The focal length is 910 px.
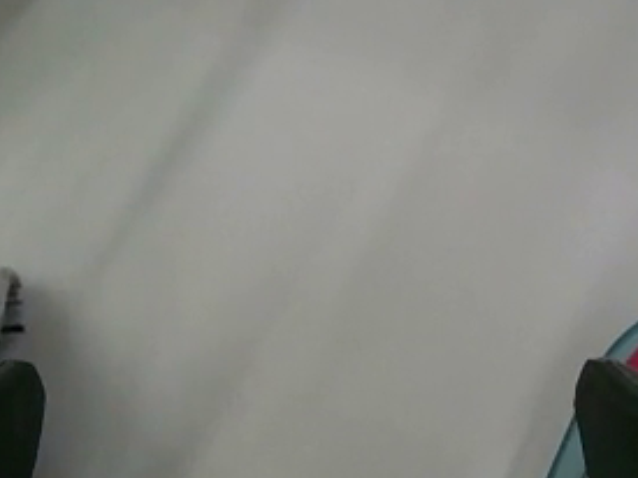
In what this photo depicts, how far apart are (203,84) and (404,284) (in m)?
0.205

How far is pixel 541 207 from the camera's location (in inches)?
20.90

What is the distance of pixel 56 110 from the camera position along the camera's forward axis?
0.625 meters

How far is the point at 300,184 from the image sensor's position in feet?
1.851

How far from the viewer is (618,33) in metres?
0.583

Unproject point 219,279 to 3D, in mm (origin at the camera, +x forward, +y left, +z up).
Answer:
(541, 59, -24)

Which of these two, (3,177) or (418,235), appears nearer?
(418,235)

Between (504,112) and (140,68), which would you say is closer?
(504,112)

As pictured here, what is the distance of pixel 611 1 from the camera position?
0.597 m

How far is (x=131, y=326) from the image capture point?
21.09 inches

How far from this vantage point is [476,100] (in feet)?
1.884

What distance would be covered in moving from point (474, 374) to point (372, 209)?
0.394 feet

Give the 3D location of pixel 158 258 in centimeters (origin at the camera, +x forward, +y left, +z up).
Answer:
(55.5, 9.7, -1.2)

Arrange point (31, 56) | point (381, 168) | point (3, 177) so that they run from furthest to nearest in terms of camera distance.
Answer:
point (31, 56)
point (3, 177)
point (381, 168)

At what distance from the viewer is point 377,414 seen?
486 mm

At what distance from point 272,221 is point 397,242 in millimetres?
78

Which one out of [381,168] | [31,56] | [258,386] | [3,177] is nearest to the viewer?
[258,386]

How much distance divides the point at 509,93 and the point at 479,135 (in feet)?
0.121

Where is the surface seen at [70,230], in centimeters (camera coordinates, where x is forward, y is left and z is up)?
(57.5, 15.6, 0.5)

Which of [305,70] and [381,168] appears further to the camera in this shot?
[305,70]

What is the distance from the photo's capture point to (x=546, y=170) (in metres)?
0.542

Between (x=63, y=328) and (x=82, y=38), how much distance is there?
227mm

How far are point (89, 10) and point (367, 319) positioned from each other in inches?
12.83
